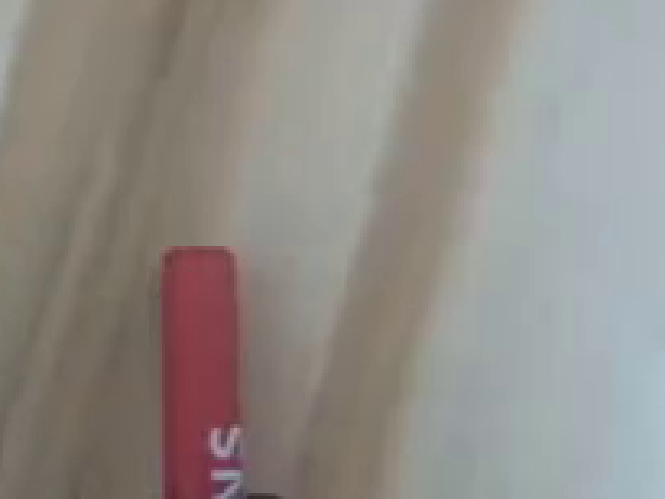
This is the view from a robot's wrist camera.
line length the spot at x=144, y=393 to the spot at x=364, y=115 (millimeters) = 32
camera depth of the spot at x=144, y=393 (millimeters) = 94
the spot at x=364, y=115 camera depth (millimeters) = 99
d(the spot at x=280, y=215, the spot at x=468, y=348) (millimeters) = 20
